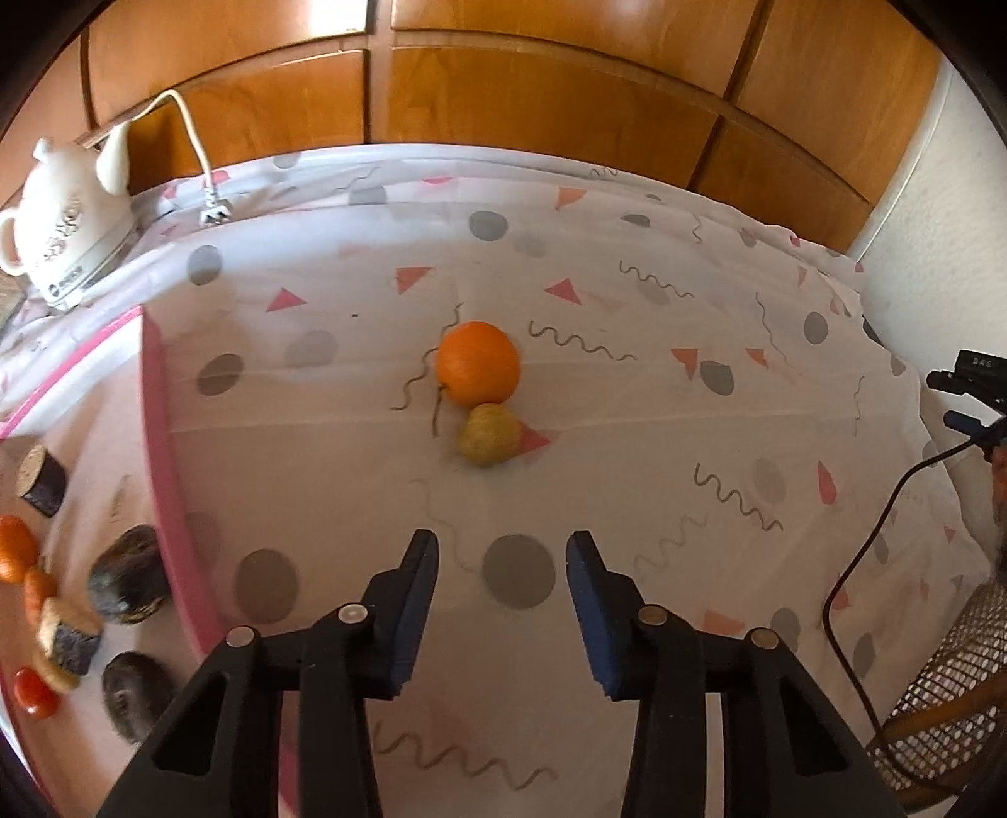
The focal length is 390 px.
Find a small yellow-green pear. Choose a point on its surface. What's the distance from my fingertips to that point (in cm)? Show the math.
Where the fingertips would meet: at (500, 539), depth ≈ 13.1 cm
Small yellow-green pear: at (486, 435), depth ≈ 16.0 cm
Ahead = object depth - fingertip depth = 16.0 - 13.1 = 2.9 cm
Right of the fingertips ≈ -0.6 cm
Down from the fingertips ≈ -3.6 cm
Straight-line distance = sqrt(ahead^2 + right^2 + down^2) = sqrt(2.9^2 + (-0.6)^2 + (-3.6)^2) = 4.7 cm
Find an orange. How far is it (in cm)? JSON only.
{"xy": [479, 362], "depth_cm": 16.5}
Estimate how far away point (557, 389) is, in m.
0.205
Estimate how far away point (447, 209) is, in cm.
26.2
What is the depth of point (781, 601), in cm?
15.4
